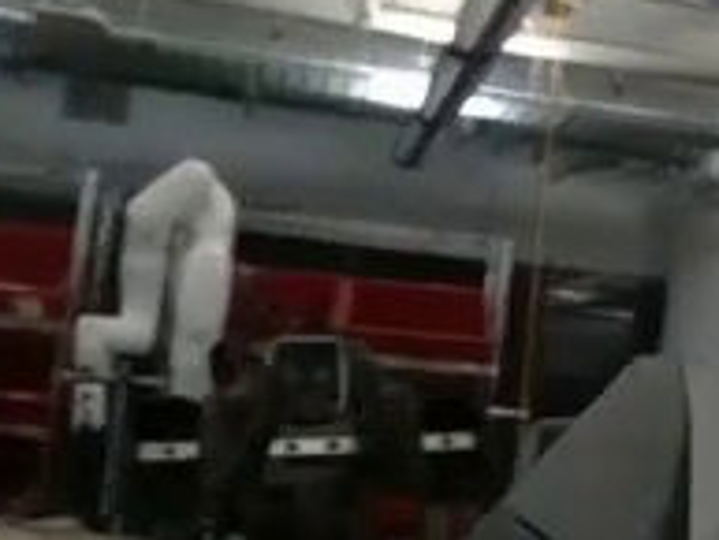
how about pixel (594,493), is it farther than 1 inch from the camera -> yes
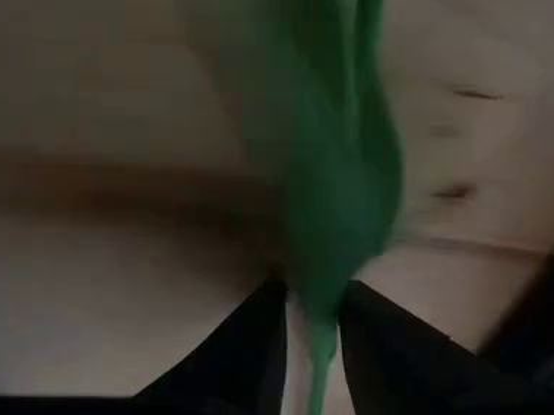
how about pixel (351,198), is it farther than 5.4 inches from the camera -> no
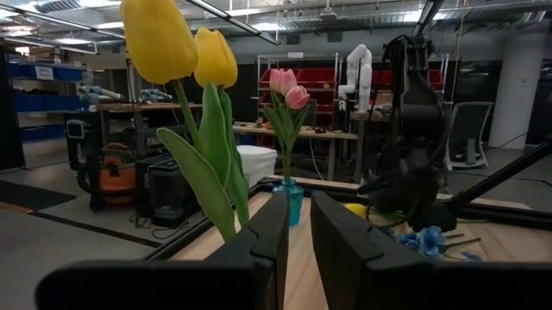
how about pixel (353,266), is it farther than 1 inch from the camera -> yes
